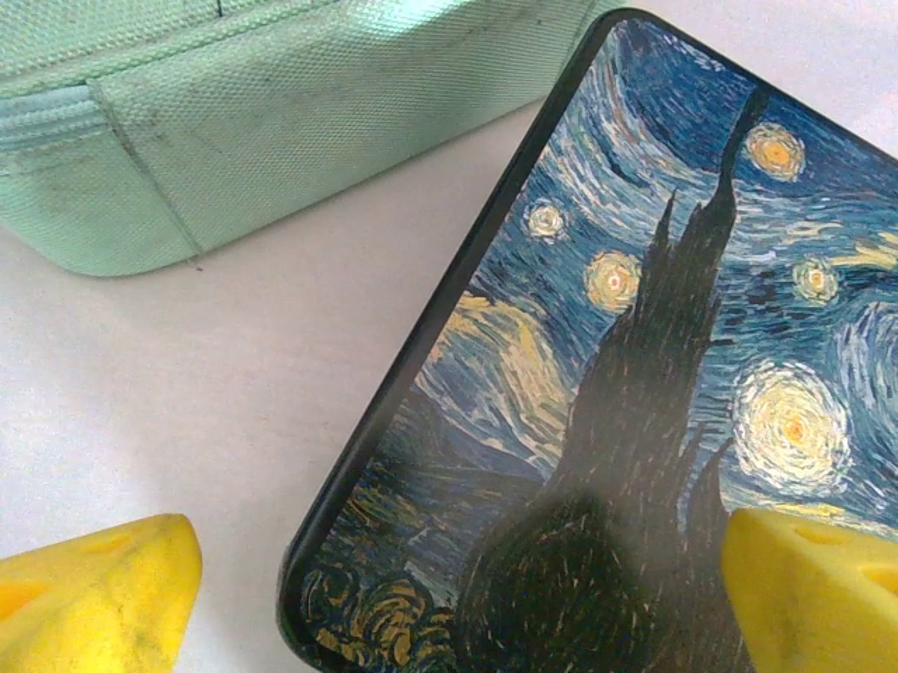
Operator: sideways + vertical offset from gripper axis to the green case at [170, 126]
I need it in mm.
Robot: 67 millimetres to the left, 61 millimetres up
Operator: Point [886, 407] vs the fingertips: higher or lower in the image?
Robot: higher
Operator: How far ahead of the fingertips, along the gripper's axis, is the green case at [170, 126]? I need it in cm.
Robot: 6.6 centimetres
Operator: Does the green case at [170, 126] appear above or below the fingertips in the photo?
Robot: above
